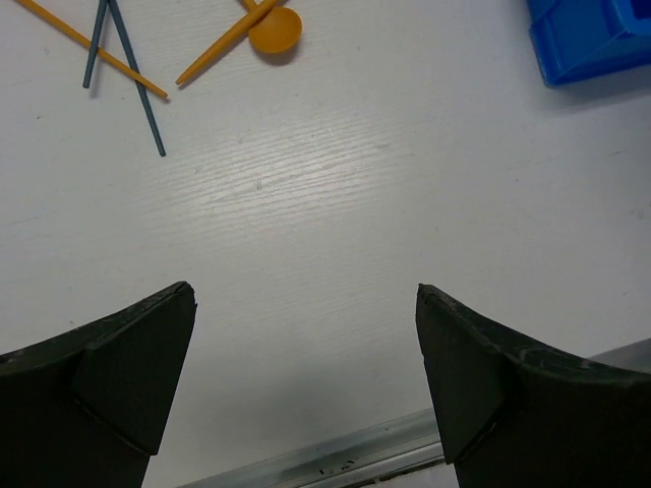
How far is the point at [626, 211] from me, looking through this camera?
~33.3 centimeters

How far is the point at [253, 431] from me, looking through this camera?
~30.0 centimeters

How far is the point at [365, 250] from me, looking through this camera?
~31.3 centimeters

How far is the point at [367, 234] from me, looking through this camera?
~31.4 centimeters

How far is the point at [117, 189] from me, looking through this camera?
~30.0 centimeters

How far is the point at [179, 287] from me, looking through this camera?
~13.7 centimeters

